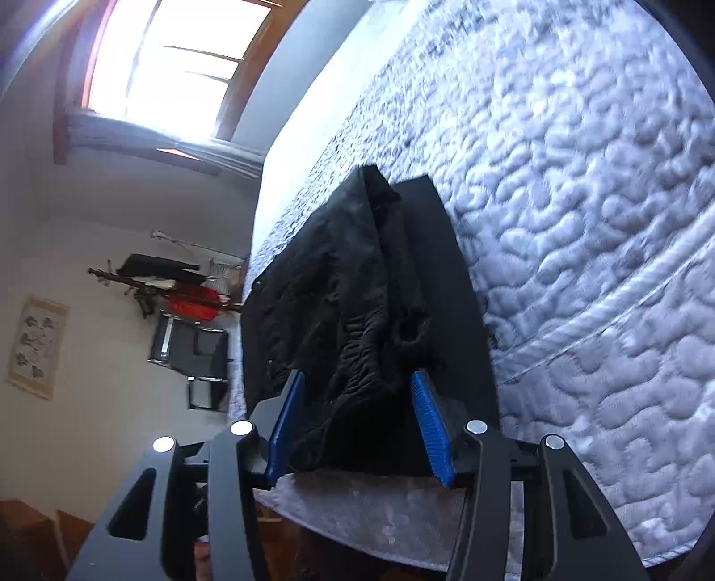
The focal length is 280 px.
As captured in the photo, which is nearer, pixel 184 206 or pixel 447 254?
pixel 447 254

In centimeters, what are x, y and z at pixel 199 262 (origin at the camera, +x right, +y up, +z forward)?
(-159.2, 42.1, 242.1)

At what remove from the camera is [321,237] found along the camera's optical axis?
185 millimetres

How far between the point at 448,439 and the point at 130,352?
2.550 m

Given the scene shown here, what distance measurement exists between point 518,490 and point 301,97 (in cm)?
216.2

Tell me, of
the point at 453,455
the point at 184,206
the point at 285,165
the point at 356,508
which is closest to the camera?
the point at 453,455

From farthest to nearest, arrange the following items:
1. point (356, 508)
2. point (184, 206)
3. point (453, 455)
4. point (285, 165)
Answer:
point (184, 206)
point (285, 165)
point (356, 508)
point (453, 455)

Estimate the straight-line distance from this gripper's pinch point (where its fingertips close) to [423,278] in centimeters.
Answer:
7.3

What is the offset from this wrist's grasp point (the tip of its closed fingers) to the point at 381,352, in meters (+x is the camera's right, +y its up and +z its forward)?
(0.011, 0.013, 0.003)

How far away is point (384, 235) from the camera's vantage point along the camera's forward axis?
6.43 inches

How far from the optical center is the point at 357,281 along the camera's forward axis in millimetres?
155

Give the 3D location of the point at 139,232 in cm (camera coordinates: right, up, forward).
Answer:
(-223.9, 74.2, 209.3)

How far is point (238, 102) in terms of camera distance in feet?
4.885

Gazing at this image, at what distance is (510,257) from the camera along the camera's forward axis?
0.511 ft

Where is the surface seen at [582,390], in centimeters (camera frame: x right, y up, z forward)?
(12.0, -4.6, 10.5)

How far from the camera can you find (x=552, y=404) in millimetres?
118

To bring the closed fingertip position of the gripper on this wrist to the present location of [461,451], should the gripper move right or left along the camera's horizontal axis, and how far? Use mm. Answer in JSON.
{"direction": "right", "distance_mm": 30}

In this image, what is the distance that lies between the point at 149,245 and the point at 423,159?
2.879 metres

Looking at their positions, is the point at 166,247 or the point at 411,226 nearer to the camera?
the point at 411,226

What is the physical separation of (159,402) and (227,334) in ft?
2.893

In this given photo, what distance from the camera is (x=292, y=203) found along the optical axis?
0.734 m

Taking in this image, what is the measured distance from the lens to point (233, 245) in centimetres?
265.2

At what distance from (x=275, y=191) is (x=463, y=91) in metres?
0.927

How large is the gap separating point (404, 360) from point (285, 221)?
68.0cm

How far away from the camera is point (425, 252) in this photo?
0.170m

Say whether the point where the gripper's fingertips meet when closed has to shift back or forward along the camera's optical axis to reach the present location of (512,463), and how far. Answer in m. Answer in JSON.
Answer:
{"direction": "back", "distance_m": 0.066}

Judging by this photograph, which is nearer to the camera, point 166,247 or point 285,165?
point 285,165
